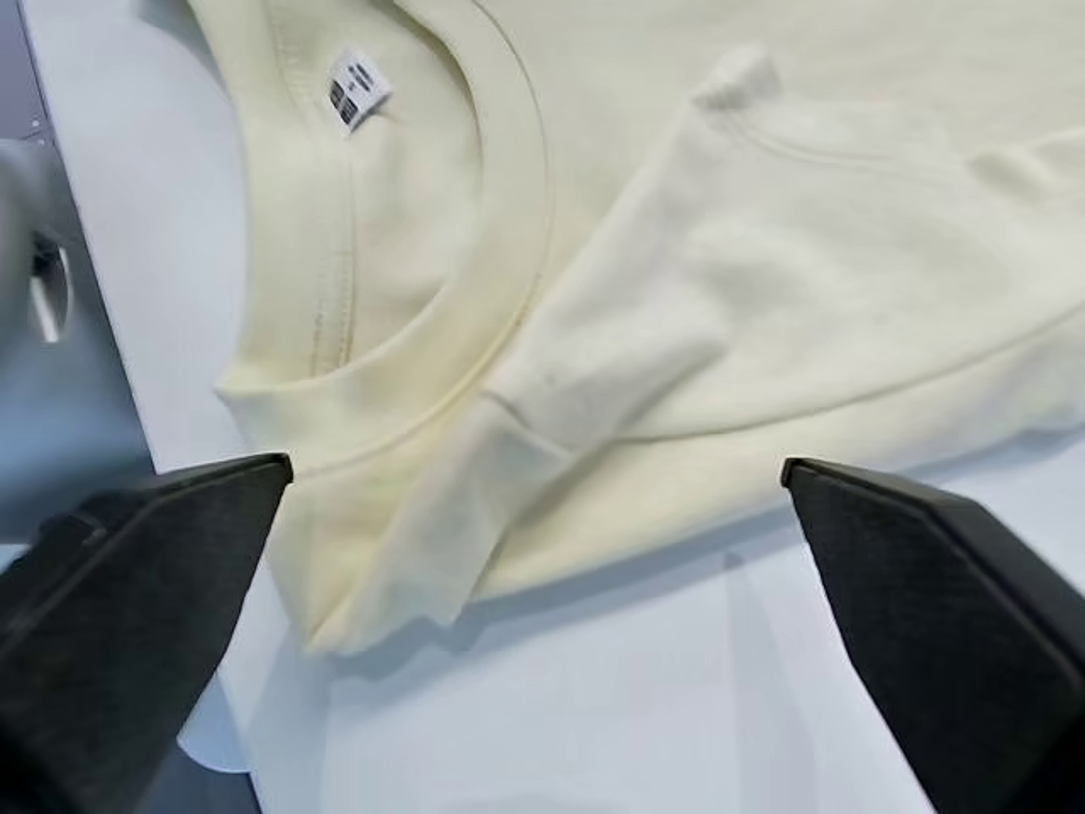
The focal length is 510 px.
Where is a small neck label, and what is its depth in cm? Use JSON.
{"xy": [360, 89], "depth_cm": 13.8}
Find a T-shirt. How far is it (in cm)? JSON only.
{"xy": [604, 275], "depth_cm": 11.3}
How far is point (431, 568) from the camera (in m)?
0.105
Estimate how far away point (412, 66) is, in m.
0.140
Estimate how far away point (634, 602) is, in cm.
11.6
